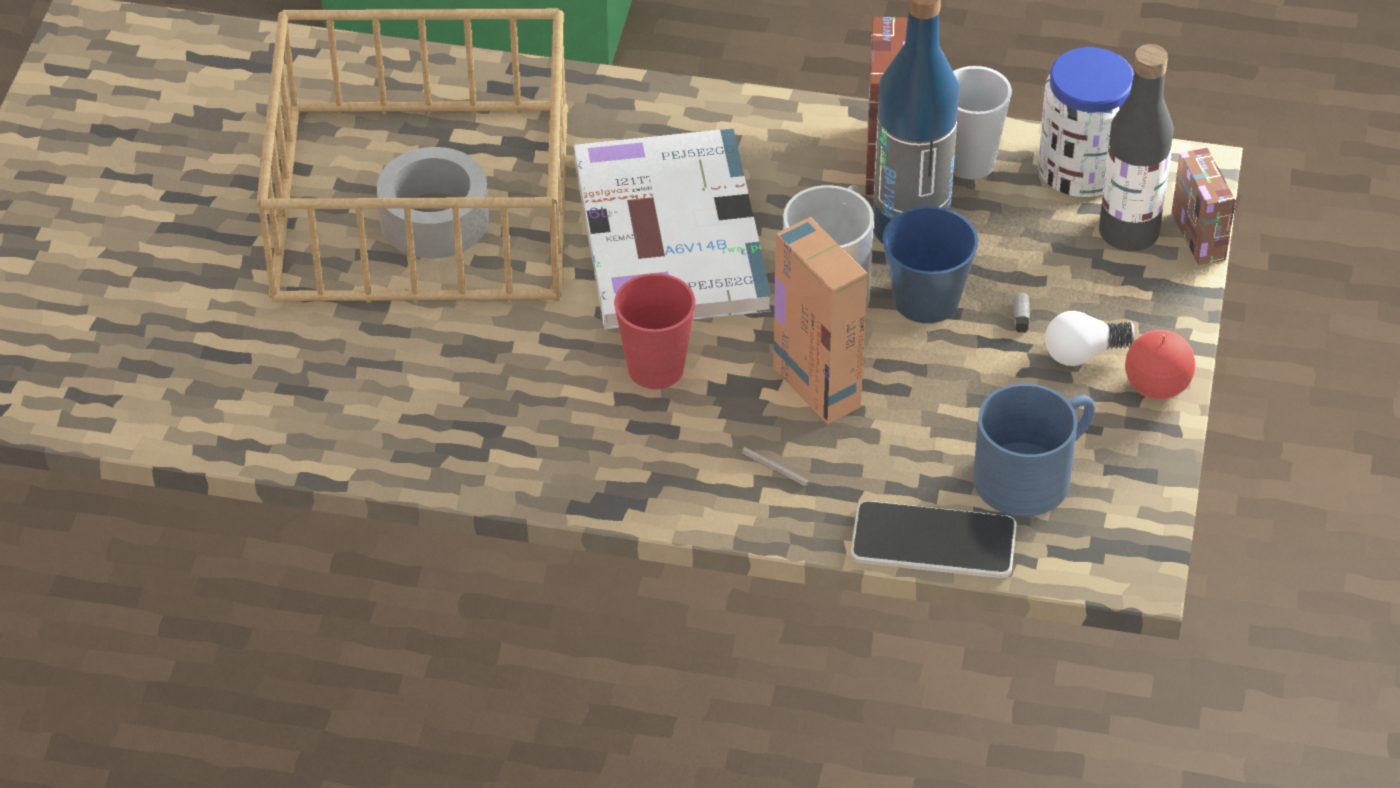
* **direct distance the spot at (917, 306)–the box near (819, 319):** 18 centimetres
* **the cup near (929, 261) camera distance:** 331 centimetres
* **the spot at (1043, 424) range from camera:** 314 centimetres
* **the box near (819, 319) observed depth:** 311 centimetres
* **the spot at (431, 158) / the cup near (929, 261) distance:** 50 centimetres
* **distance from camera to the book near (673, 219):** 335 centimetres
